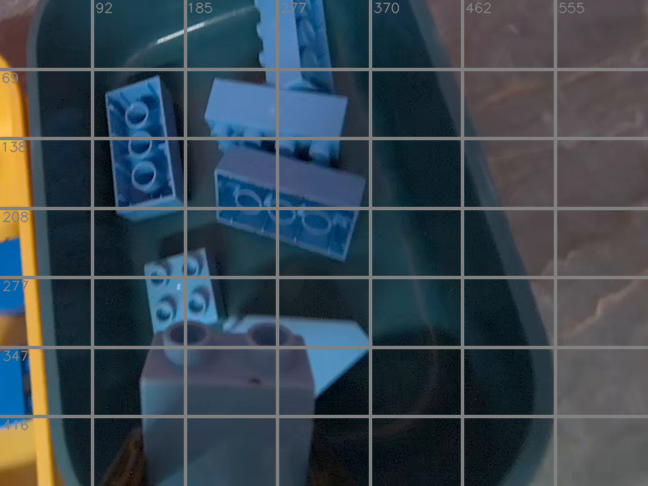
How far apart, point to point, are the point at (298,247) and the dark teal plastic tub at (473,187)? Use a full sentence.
The distance separating the point at (298,247) and the dark teal plastic tub at (473,187) is roughly 8.5 cm.

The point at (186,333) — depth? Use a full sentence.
In this image, the depth of the point at (186,333) is roughly 8.2 cm.

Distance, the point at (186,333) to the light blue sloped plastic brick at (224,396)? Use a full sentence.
The vector from the point at (186,333) to the light blue sloped plastic brick at (224,396) has a length of 1.4 cm.

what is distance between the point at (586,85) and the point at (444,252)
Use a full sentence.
The direct distance between the point at (586,85) and the point at (444,252) works out to 11.1 cm.

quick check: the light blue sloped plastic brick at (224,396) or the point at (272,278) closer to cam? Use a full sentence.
For the light blue sloped plastic brick at (224,396) versus the point at (272,278), closer to the camera is the light blue sloped plastic brick at (224,396).

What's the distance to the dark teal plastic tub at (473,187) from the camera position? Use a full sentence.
The scene depth at the dark teal plastic tub at (473,187) is 15.4 cm.

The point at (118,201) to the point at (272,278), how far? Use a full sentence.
The 3D distance between the point at (118,201) and the point at (272,278) comes to 8.4 cm.

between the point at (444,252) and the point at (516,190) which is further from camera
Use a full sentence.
Seen from the camera, of the point at (444,252) and the point at (516,190) the further one is the point at (516,190).

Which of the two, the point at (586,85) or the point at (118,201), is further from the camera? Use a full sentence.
As for the point at (586,85) and the point at (118,201), the farther away is the point at (586,85).

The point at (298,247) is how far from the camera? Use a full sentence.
Relative to the camera, the point at (298,247) sits at a depth of 21.1 cm.

